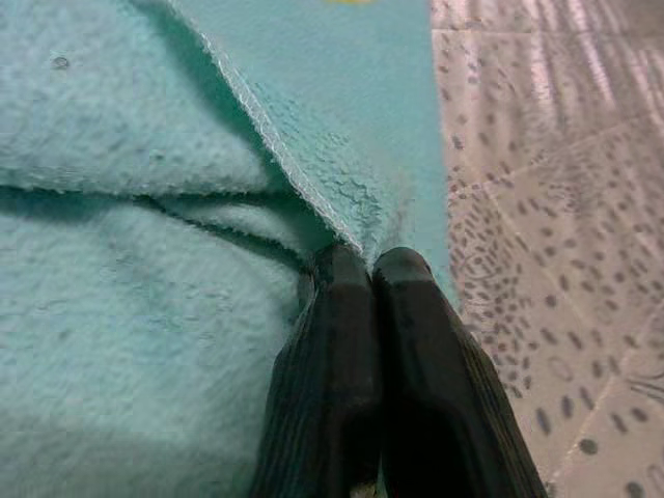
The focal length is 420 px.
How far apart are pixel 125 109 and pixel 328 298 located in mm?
53

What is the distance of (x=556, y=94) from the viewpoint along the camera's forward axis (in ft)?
0.913

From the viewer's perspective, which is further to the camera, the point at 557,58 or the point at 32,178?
the point at 557,58

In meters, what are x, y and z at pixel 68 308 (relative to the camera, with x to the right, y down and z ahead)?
(-0.049, 0.011, 0.079)

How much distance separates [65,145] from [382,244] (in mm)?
70

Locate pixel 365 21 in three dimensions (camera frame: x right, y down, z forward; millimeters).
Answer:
(15, -102, 190)

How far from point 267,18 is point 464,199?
0.101 meters

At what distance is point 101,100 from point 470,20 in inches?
10.07

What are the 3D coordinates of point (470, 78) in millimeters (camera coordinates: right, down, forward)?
(75, -91, 227)

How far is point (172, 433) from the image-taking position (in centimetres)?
7.7

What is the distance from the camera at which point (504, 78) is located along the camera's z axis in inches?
9.85

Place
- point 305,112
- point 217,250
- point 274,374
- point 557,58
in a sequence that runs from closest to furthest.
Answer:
point 274,374
point 217,250
point 305,112
point 557,58

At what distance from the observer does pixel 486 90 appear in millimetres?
230

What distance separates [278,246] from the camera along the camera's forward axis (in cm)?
10.1

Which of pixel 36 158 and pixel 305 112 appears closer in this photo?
pixel 36 158

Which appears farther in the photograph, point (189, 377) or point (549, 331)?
point (549, 331)

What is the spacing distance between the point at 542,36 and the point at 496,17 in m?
0.054

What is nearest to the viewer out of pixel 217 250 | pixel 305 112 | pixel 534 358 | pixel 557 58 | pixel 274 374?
pixel 274 374

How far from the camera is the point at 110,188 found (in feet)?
0.267

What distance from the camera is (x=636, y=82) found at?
394 millimetres

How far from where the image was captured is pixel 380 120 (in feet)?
0.536

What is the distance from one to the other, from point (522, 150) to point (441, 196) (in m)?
0.087

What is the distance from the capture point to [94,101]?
7.8 centimetres
